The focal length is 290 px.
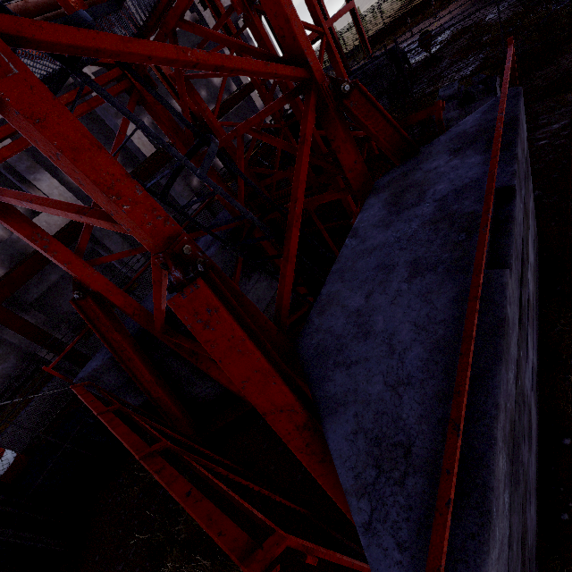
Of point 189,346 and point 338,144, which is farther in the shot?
point 189,346

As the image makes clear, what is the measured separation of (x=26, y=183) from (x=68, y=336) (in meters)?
5.33

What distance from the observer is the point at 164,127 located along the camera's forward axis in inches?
161

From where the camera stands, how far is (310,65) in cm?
268

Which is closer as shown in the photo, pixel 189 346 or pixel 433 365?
pixel 433 365

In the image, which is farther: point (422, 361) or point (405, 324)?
point (405, 324)

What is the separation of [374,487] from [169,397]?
409 cm

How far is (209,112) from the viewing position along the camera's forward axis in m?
6.95

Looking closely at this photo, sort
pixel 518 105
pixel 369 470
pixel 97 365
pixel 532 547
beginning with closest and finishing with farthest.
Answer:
pixel 369 470, pixel 532 547, pixel 518 105, pixel 97 365

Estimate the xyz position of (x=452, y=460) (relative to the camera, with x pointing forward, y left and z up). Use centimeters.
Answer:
(90, -52, -55)

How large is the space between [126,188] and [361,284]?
1711 mm

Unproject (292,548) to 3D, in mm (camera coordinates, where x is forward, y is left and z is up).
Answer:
(1437, -34, -1318)

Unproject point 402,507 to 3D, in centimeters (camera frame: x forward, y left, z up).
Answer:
(121, -49, -94)

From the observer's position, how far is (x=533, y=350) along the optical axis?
2746 millimetres

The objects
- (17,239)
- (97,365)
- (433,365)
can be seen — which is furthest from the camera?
(17,239)

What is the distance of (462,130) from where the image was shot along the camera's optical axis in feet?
9.96

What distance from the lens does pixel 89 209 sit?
1921 mm

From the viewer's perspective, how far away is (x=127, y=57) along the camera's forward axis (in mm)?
1605

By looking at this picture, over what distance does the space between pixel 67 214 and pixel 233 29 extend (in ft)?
42.5

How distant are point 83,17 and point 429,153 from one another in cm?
307

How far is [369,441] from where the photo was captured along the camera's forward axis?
1458 millimetres

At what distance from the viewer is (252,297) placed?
17.7ft

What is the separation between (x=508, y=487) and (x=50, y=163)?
18021mm
